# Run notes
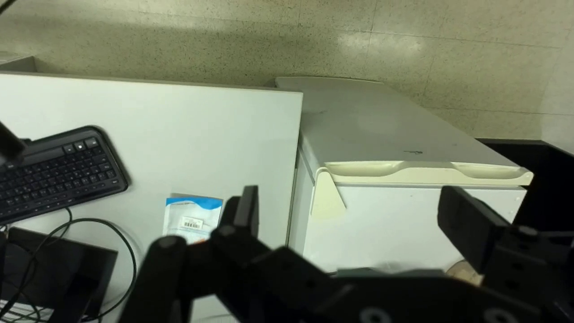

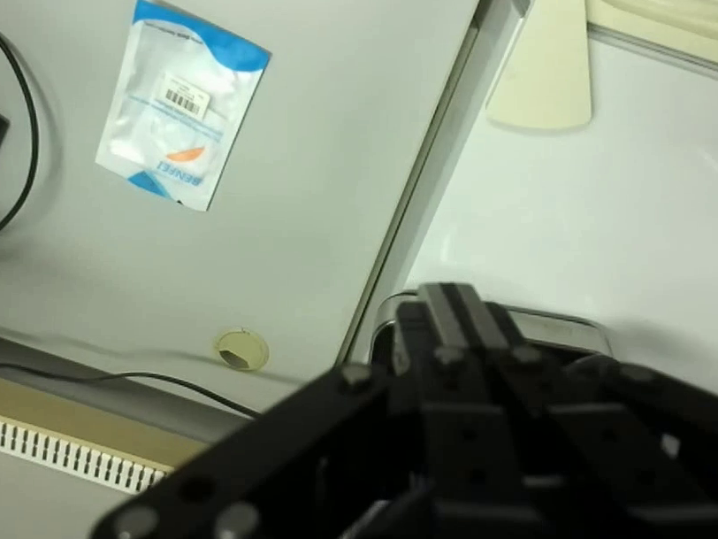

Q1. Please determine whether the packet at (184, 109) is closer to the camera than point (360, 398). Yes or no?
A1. no

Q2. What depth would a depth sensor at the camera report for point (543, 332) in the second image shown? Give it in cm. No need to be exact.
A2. It's about 56cm away.

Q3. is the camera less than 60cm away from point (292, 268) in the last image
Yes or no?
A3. no

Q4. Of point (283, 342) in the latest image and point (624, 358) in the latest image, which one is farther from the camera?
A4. That would be point (283, 342) in the latest image.

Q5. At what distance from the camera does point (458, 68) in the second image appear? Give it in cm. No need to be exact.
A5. Maybe 65cm.

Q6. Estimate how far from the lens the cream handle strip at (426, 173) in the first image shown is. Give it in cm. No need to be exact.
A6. Approximately 69cm.

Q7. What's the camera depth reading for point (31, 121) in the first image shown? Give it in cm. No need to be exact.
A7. Around 69cm.

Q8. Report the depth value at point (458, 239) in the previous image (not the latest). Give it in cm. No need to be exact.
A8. Its depth is about 14cm.

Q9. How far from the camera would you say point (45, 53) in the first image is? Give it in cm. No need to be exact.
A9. Maybe 132cm.

